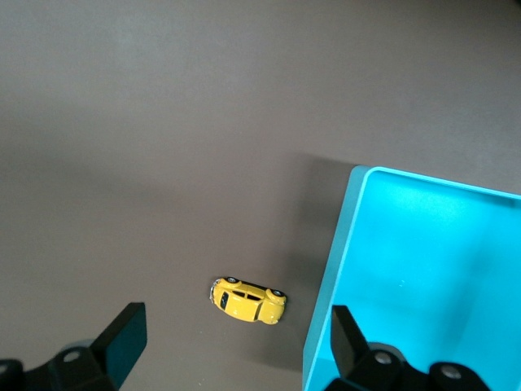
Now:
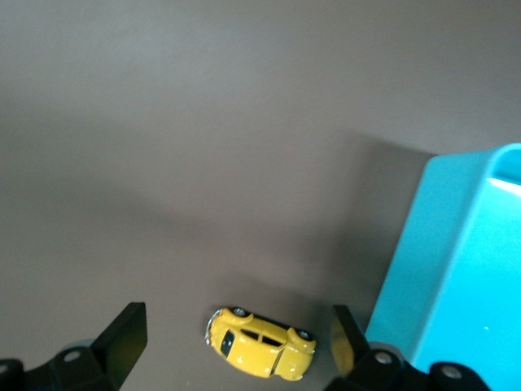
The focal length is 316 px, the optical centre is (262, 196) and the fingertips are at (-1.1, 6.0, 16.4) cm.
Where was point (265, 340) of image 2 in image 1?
[249, 297]
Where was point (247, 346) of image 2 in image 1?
[238, 302]
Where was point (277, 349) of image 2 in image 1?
[257, 302]
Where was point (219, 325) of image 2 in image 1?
[218, 289]
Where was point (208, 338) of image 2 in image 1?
[212, 299]
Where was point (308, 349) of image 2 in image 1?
[280, 302]
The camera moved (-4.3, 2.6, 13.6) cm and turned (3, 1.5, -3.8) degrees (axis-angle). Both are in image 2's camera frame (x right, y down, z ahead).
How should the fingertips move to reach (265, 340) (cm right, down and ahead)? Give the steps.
Match in image 1: (249, 297)
Lens distortion: small
Without the rotation = (249, 297) rotated by (-3, -1.5, 3.8) degrees = (233, 314)
Parallax in x = 233 − 265 = -32 px
Pixels from centre = 233 − 262 = -29 px
Depth = (focal length × move right − pixels from centre × move ahead) ÷ parallax = (316 × (-4.3) − (-29) × 13.6) ÷ (-32) = (-1358.8 − (-394.4)) ÷ (-32) = -964.4 ÷ (-32) = 30.1 cm
Right of the camera = (x − centre x) × depth ÷ focal length = (265 − 262) × 30.1 ÷ 316 = 0.3 cm
Down from the camera = (y − centre y) × depth ÷ focal length = (340 − 196) × 30.1 ÷ 316 = 13.7 cm
From the fingertips = (right, down, depth) − fingertips = (0.3, 13.7, 30.1) − (-1.1, 6.0, 16.4) = (1.4, 7.7, 13.7) cm
If I closed now, would that point be between the fingertips? no
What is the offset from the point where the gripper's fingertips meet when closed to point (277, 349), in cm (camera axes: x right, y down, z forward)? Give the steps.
Match in image 1: (257, 302)
Lens distortion: small
Without the rotation = (257, 302) rotated by (-3, -1.5, 3.8) degrees = (241, 320)
Parallax in x = 241 − 277 = -36 px
Pixels from centre = 241 − 262 = -21 px
Depth = (focal length × move right − pixels from centre × move ahead) ÷ parallax = (316 × (-4.3) − (-21) × 13.6) ÷ (-36) = (-1358.8 − (-285.6)) ÷ (-36) = -1073.2 ÷ (-36) = 29.8 cm
Right of the camera = (x − centre x) × depth ÷ focal length = (277 − 262) × 29.8 ÷ 316 = 1.4 cm
Down from the camera = (y − centre y) × depth ÷ focal length = (349 − 196) × 29.8 ÷ 316 = 14.4 cm
From the fingertips = (right, down, depth) − fingertips = (1.4, 14.4, 29.8) − (-1.1, 6.0, 16.4) = (2.5, 8.4, 13.4) cm
If I closed now, would that point be between the fingertips? no
